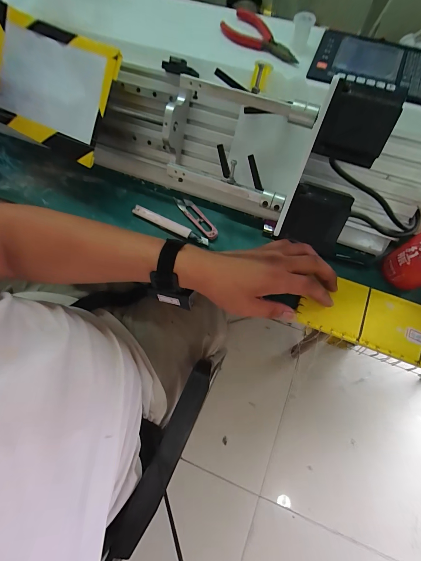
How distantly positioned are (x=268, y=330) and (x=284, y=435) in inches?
15.29

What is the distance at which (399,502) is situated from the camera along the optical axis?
0.882 metres

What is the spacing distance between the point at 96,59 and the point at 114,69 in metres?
0.023

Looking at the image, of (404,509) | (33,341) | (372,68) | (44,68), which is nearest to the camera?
(33,341)

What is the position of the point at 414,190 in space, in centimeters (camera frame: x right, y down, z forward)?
(25.7, -11.4, 32.9)

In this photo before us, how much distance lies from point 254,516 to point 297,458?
0.790ft

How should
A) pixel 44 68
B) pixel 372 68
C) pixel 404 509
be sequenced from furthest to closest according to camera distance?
pixel 404 509 → pixel 44 68 → pixel 372 68

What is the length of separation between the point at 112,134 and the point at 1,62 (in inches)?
7.06

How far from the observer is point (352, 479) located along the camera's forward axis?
927 millimetres

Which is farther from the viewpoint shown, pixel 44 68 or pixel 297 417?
pixel 297 417

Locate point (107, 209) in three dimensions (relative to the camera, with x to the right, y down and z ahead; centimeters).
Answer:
(-16.9, -11.7, 44.1)

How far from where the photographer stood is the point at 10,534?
0.175 m

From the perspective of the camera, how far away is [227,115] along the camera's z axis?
351mm

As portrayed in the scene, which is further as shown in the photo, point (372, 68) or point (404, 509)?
point (404, 509)

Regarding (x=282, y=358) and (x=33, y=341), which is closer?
(x=33, y=341)

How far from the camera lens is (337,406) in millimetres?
980

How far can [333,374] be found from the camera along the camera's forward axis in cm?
106.5

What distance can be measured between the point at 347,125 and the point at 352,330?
9.63 inches

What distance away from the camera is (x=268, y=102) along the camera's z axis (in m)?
0.247

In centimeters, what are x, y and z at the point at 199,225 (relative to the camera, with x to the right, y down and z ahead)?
(-1.7, -8.7, 41.9)

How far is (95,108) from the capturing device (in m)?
0.356

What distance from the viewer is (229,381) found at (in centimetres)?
104.5

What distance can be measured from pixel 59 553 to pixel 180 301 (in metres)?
0.263
